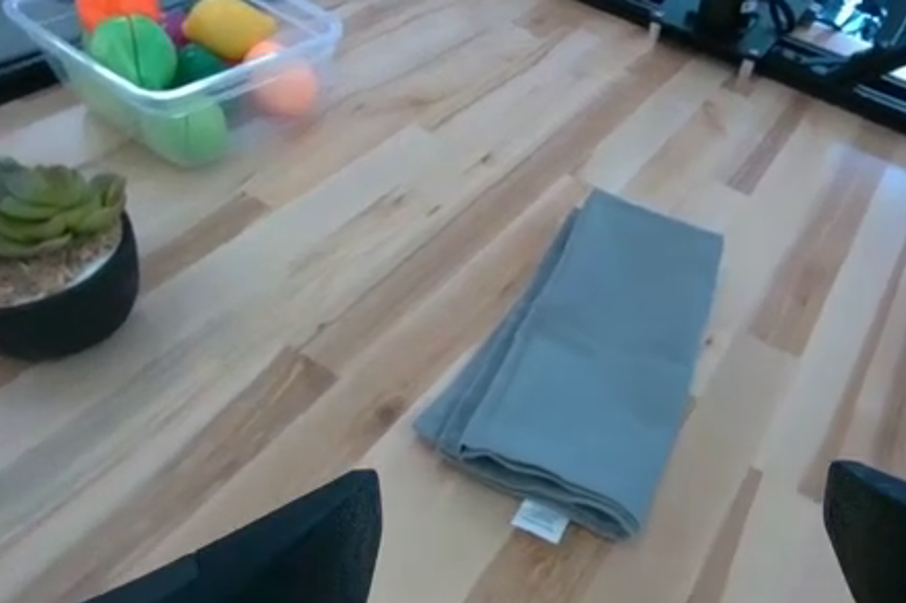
Estimate the left/right move needed to align the gripper with the grey cloth near (554, 420). I need it in inches.
Answer:
Maybe 0.1 in to the left.
Work out how far the grey cloth near (554, 420) is from the camera's viewpoint. I need it in inches.
Answer:
Roughly 14.1 in from the viewpoint.
